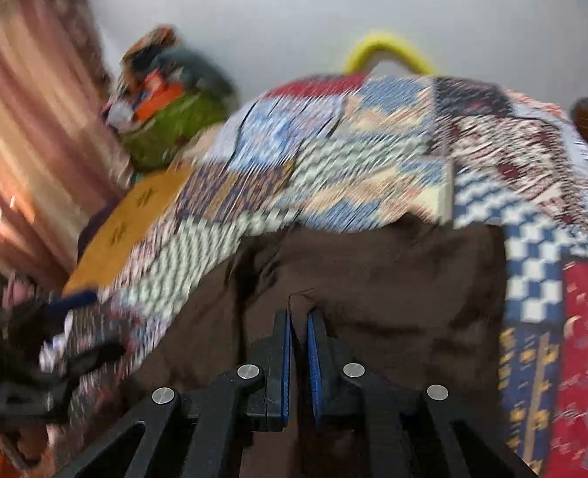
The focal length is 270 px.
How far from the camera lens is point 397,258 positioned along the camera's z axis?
0.524 ft

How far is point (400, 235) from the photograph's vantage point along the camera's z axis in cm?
17.8

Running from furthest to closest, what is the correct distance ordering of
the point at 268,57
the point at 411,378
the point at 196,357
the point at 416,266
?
the point at 268,57, the point at 196,357, the point at 416,266, the point at 411,378

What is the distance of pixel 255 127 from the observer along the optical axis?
1.701ft

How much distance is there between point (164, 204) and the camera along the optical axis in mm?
621

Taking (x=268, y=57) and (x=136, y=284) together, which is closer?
(x=136, y=284)

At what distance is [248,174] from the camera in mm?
487

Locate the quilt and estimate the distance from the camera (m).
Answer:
(344, 172), 0.333 m

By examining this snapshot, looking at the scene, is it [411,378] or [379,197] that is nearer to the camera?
[411,378]

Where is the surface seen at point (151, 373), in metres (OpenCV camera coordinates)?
(-0.117, 0.109, 0.179)

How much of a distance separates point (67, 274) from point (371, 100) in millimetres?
1680

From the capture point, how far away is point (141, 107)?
45.52 inches

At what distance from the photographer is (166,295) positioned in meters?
0.343

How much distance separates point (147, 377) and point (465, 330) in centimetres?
23.1

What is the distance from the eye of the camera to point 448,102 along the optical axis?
1.178 feet

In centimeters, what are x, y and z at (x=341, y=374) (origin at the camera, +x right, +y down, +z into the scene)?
(1.5, 4.3, 7.7)

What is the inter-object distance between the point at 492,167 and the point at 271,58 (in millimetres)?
1294

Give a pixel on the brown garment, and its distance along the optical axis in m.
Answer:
[366,295], 0.148 m

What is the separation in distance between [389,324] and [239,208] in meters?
0.361
